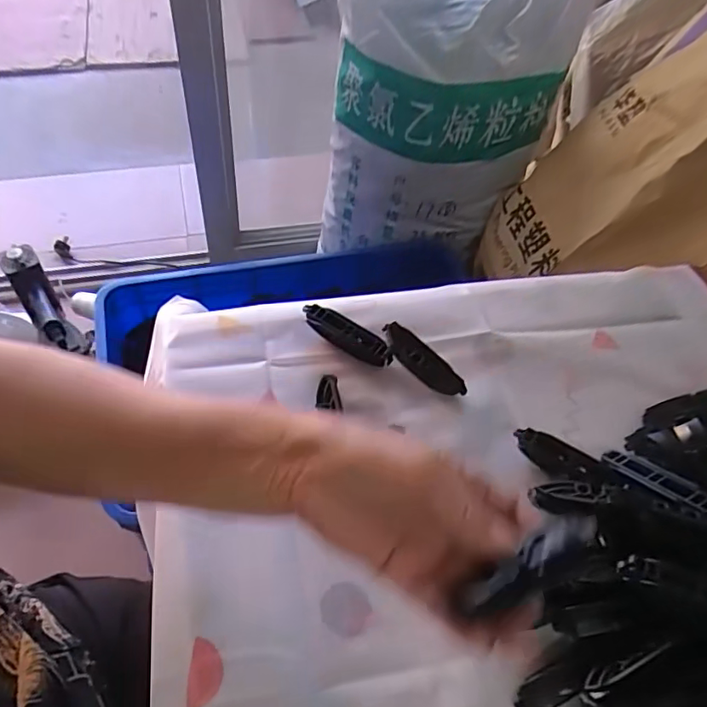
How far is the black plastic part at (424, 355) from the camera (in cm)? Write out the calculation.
Edges: (384, 326), (464, 395)
Actual span: about 8.3 cm
Span in pixels = sqrt((464 - 384)^2 + (395 - 326)^2) = 106 px
Focal length: about 550 px
Depth = focal length * actual span / span in pixels = 550 * 8.3 / 106 = 43.1 cm
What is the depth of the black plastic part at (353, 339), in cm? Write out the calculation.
Edges: (303, 311), (391, 361)
Actual span: about 8.2 cm
Span in pixels = sqrt((391 - 303)^2 + (361 - 311)^2) = 101 px
Depth = focal length * actual span / span in pixels = 550 * 8.2 / 101 = 44.7 cm
